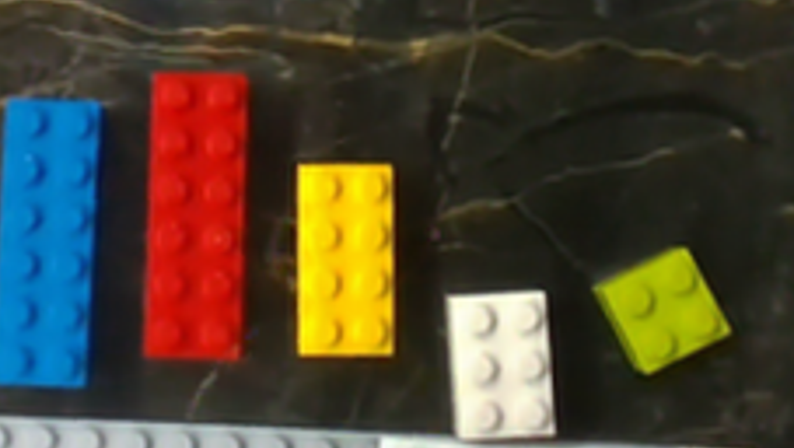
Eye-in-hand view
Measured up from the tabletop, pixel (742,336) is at 0.0 inches.
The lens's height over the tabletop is 10.8 inches.
